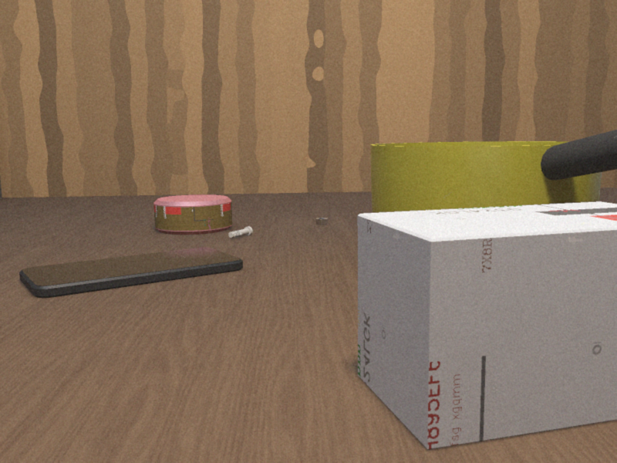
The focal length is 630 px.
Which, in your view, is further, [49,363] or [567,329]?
[49,363]

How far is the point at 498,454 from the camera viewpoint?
0.21m

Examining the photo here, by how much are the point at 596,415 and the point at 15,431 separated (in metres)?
0.21

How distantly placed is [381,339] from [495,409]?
5.0 centimetres

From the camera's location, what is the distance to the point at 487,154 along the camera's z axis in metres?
0.40

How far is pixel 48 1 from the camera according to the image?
105.7cm

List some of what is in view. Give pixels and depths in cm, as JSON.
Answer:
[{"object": "phone", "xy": [126, 271], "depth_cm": 45.6}, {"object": "box", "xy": [490, 319], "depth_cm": 20.9}, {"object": "can", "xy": [193, 214], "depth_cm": 66.2}]

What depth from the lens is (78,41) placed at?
1068 mm

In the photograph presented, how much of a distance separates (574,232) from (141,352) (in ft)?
0.67

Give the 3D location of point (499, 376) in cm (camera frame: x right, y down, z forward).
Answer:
(6.4, 4.9, 21.3)

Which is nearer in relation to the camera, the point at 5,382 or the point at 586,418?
the point at 586,418

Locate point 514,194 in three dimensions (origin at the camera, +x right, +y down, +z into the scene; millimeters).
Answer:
(132, -24, 405)

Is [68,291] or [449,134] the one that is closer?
[68,291]

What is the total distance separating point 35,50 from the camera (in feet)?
3.50

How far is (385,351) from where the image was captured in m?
0.24

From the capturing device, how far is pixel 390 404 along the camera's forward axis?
0.786 feet

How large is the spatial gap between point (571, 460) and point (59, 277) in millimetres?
351

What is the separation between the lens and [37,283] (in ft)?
1.38
